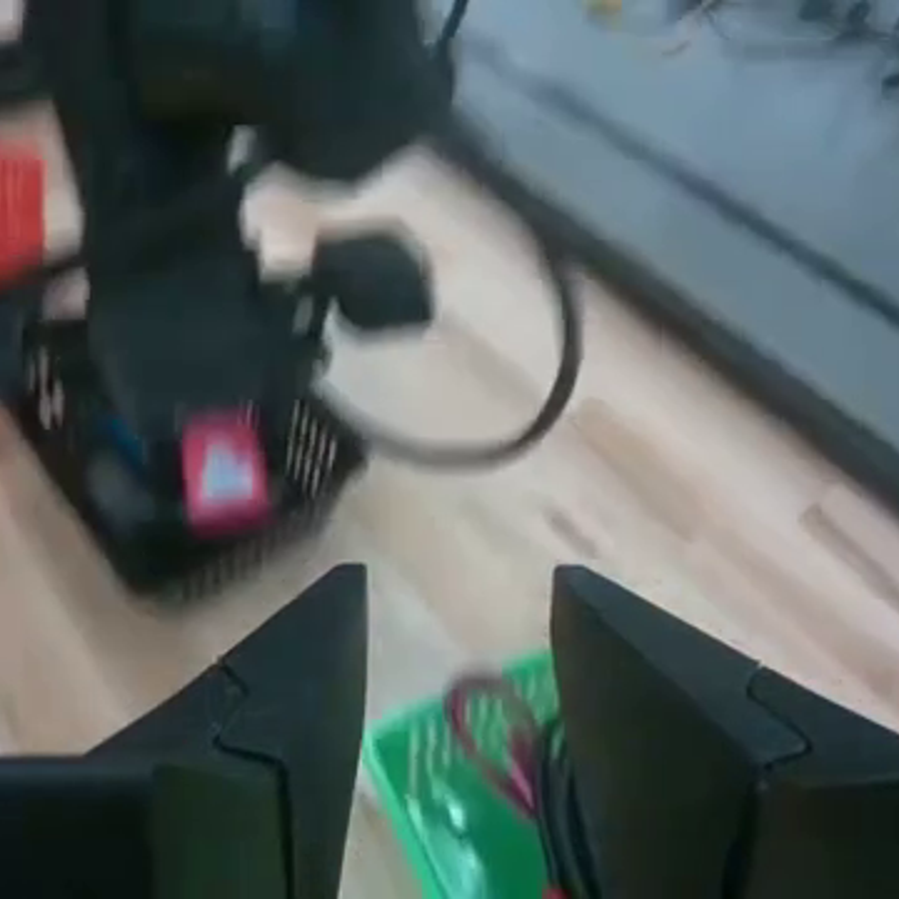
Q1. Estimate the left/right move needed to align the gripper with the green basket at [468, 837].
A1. right by 1.6 centimeters

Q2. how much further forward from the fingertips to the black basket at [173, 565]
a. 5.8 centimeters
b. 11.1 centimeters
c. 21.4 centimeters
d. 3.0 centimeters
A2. c.

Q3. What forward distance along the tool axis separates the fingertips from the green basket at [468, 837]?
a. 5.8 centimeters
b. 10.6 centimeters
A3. b.

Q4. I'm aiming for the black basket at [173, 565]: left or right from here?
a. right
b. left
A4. b.

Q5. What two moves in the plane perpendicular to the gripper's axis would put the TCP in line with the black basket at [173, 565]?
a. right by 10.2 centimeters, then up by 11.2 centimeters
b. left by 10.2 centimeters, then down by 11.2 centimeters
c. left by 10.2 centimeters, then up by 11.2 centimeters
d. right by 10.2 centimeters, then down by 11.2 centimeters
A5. b.

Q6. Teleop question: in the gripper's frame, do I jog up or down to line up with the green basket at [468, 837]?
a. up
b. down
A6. b.

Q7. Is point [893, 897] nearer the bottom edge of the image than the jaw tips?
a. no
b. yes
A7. b.

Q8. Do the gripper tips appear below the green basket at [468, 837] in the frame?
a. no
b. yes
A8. a.

